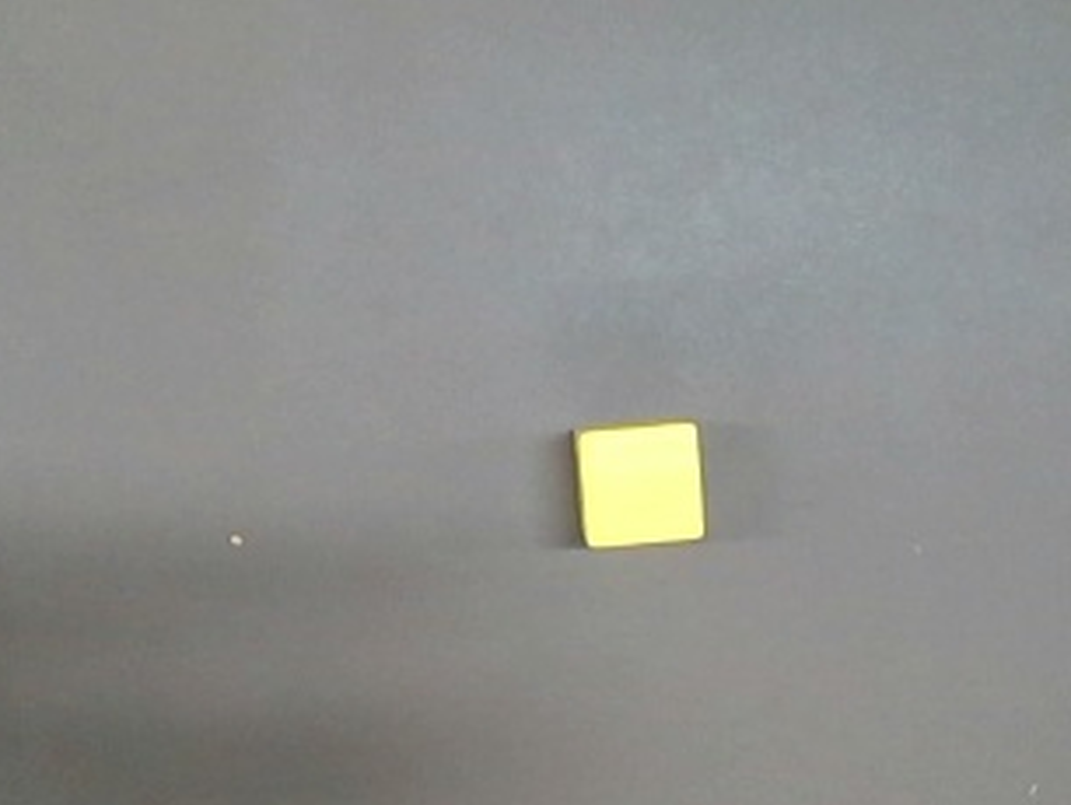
Operator: What would you say the width of the yellow block is (centimetres)? Leave out the unit.
Robot: 5.0
